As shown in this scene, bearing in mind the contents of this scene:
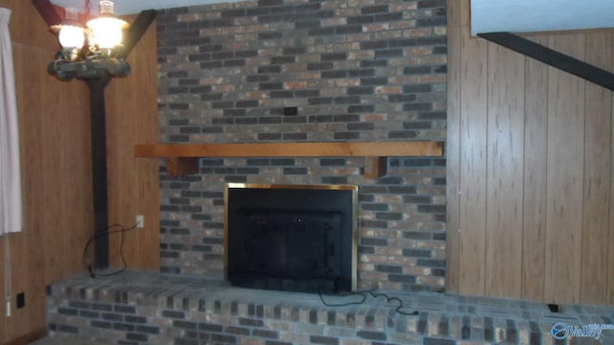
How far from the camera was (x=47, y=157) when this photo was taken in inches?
147

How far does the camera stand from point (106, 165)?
4.13 m

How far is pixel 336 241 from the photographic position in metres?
3.50

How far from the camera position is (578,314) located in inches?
118

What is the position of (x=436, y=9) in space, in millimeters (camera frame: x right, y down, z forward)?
(866, -1090, 3318)

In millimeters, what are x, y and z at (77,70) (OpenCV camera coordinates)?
(-957, -426, 2074)

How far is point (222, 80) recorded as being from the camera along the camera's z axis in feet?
12.5

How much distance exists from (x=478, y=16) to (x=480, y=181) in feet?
3.56

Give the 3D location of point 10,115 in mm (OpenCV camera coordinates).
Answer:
(-1966, -378, 3297)

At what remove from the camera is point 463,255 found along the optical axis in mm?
3396

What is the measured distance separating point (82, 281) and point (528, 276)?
10.6 ft

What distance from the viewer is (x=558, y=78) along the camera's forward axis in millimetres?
3213

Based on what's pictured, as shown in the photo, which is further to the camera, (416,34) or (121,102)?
(121,102)

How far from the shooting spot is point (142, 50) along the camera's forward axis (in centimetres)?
400

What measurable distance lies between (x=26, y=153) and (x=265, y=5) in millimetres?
2025

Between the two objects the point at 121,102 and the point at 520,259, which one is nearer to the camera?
the point at 520,259

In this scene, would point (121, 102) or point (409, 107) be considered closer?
point (409, 107)

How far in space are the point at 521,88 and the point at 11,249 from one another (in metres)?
3.61

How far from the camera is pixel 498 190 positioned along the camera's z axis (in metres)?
3.34

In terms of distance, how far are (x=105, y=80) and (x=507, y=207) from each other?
127 inches

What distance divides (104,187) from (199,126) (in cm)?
99
